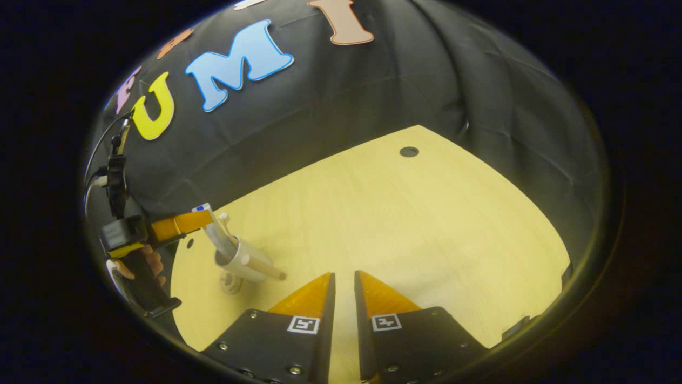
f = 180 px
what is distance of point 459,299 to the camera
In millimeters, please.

About 156 mm.

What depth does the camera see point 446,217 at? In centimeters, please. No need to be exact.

About 27 cm.

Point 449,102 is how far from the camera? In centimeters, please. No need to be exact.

About 52 cm.

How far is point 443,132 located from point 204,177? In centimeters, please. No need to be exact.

About 97 cm.

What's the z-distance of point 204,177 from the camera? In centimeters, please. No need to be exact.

About 54 cm.

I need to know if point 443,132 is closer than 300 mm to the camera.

No.

